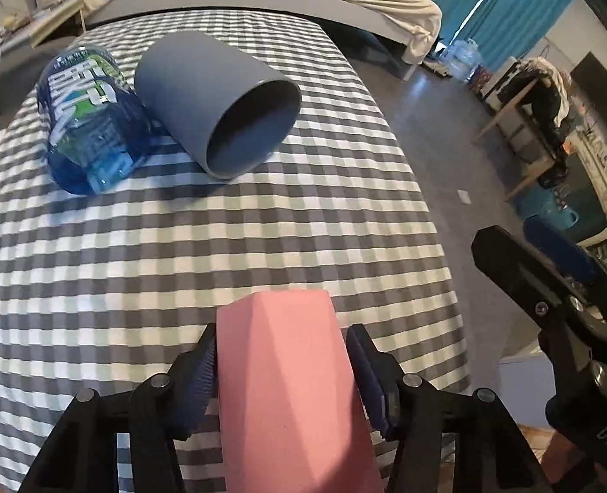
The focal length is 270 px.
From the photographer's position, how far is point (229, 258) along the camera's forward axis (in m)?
0.14

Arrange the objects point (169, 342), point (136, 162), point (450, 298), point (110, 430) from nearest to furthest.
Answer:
1. point (110, 430)
2. point (169, 342)
3. point (136, 162)
4. point (450, 298)

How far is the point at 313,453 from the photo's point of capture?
0.06 metres

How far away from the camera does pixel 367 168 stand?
7.88 inches

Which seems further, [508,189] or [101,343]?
[508,189]

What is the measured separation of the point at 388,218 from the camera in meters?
0.19

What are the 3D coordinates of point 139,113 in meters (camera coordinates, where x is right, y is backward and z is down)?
(-0.090, -0.116, -0.077)

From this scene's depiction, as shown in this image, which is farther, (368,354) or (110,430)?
(368,354)

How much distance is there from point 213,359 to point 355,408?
0.187ft

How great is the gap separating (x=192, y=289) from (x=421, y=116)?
151.6cm

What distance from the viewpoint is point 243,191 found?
161 mm

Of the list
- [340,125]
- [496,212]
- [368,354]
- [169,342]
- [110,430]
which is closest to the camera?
[110,430]

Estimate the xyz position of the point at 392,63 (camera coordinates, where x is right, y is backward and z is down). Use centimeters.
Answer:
(60.2, -138.3, -120.5)

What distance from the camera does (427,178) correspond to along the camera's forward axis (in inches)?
40.32

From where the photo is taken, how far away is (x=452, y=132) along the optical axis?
130.1 centimetres

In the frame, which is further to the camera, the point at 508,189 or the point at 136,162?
the point at 508,189

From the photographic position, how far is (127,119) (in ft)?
0.36

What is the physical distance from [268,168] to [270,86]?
5.6cm

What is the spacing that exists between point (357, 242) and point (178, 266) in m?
0.11

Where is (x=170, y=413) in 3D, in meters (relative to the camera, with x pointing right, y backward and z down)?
(-0.038, -0.059, 0.048)

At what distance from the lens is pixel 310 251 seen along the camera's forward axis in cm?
15.8

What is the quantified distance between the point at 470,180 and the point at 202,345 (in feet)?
4.76

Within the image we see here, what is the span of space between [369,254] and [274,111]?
0.370 feet
